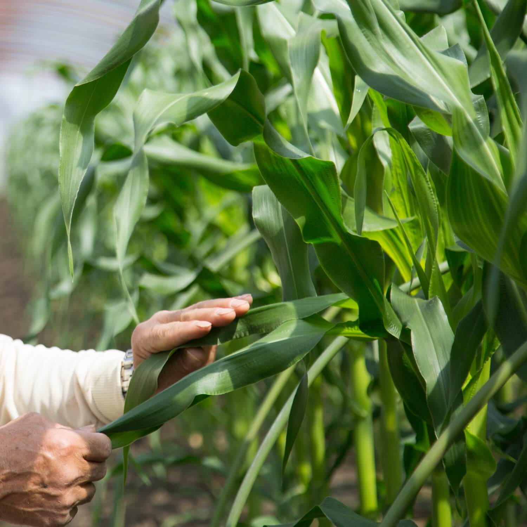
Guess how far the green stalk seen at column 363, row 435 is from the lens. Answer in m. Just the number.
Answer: 1.417
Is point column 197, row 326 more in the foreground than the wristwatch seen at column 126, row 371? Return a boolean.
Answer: true
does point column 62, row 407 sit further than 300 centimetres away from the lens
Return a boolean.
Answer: false
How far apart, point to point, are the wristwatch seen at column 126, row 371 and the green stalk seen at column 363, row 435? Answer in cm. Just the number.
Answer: 40.3
